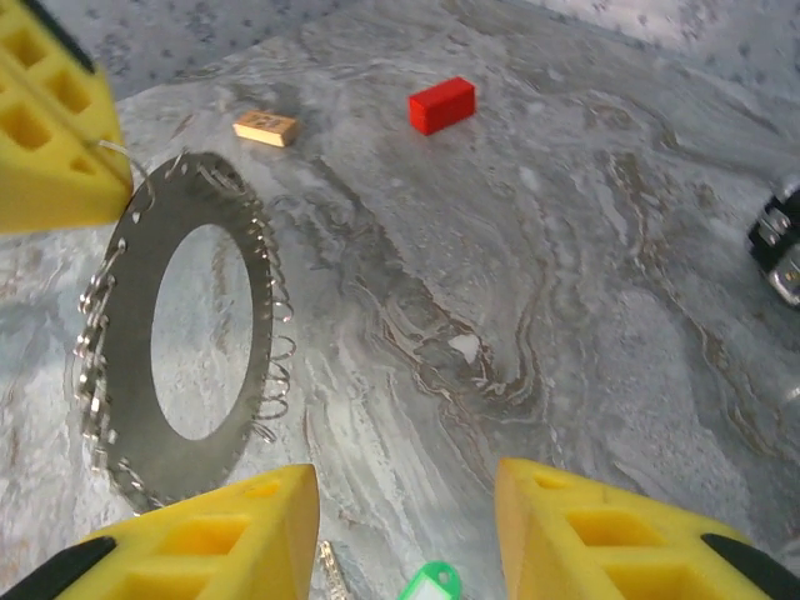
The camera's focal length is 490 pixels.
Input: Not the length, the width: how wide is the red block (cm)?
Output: 3.8
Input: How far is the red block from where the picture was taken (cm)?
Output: 45.4
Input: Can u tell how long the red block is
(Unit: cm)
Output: 6.5
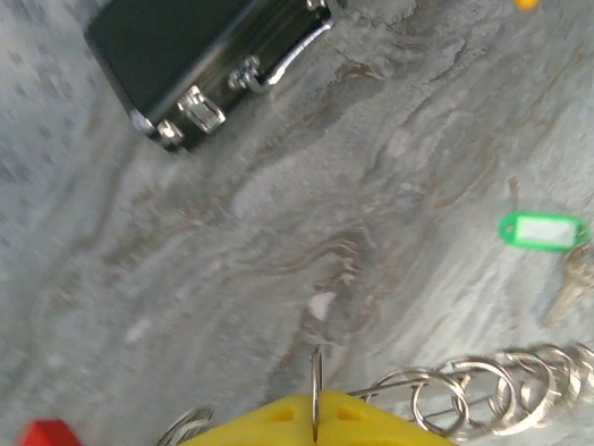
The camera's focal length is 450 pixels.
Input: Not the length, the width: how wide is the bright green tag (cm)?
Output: 2.2
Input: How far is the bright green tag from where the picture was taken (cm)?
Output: 27.1
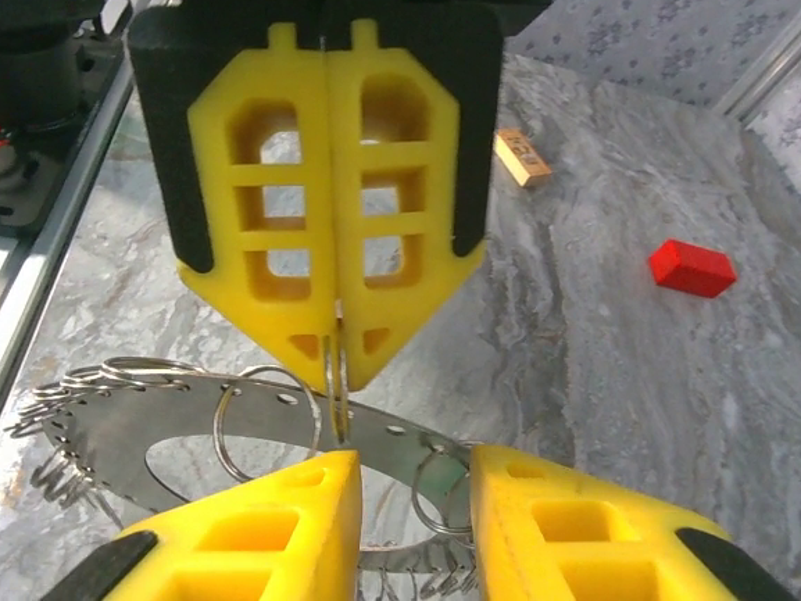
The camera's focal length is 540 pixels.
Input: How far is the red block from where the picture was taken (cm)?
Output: 43.8
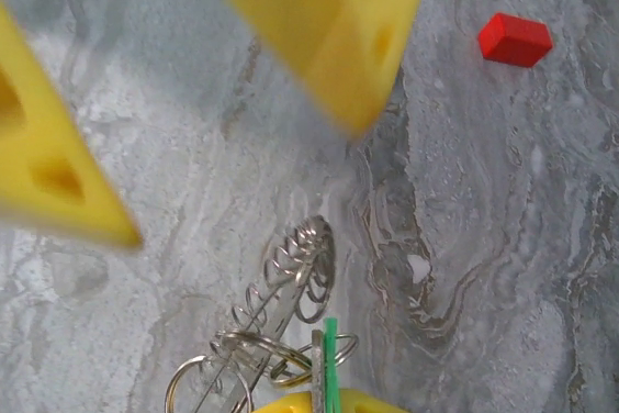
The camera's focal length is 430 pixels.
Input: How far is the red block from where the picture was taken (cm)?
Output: 39.5
